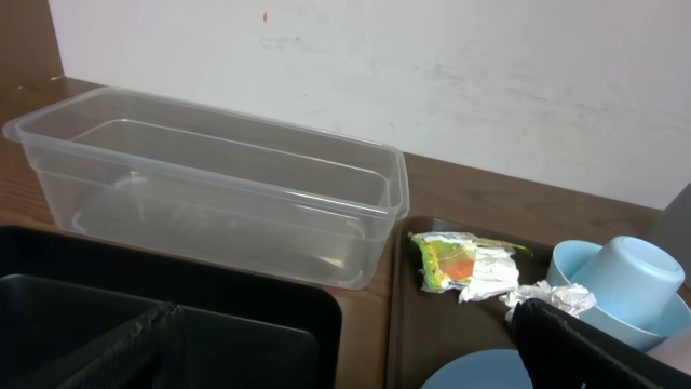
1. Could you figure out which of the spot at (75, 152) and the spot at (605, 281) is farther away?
The spot at (605, 281) is deeper.
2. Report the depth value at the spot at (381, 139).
I'd estimate 62.1 cm.
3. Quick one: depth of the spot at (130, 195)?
Somewhere near 28.6 cm.
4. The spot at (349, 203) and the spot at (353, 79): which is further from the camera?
Probably the spot at (353, 79).
